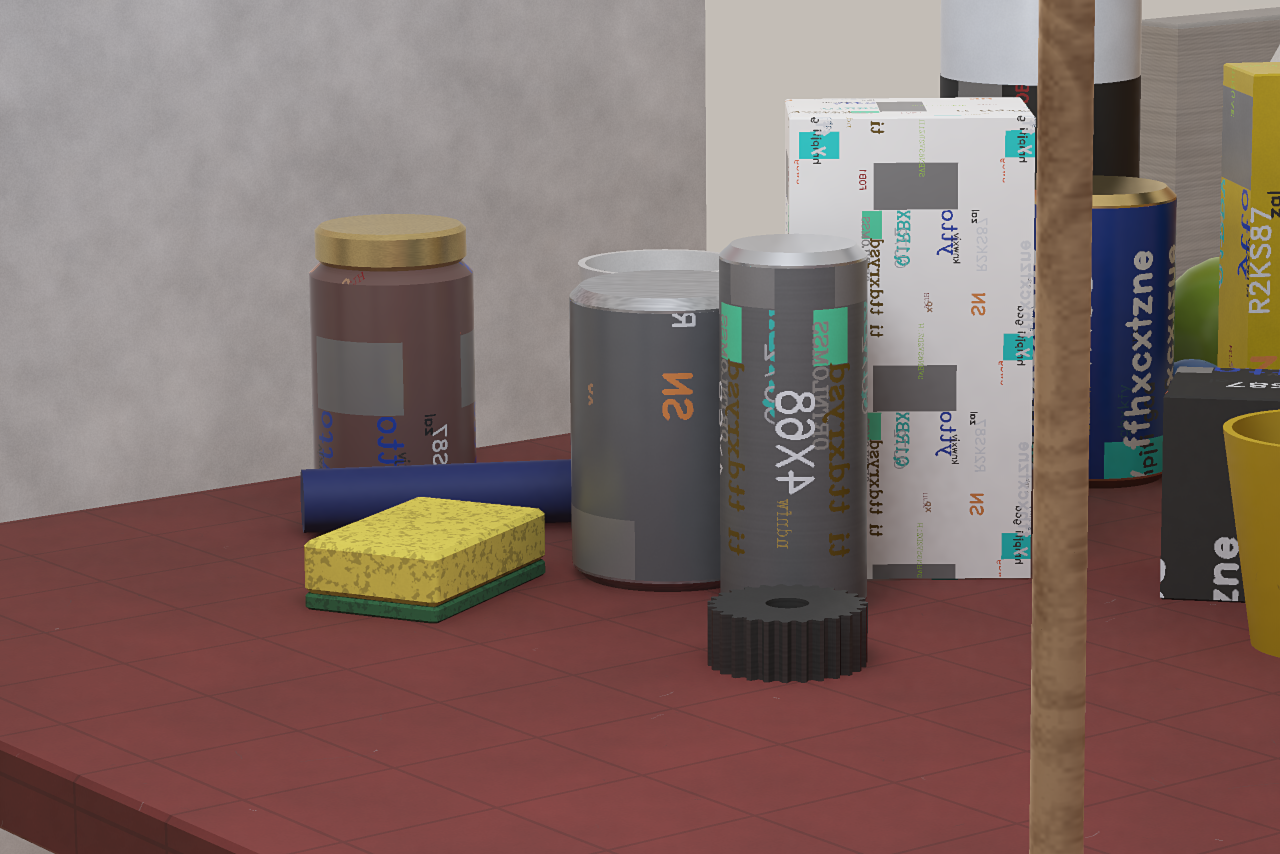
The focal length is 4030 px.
depth of the jar at (x=392, y=342)
1.63 metres

depth of the sponge at (x=424, y=559)
1.44 metres

depth of point (x=466, y=414)
1.66 metres

depth of the can at (x=646, y=430)
1.48 metres

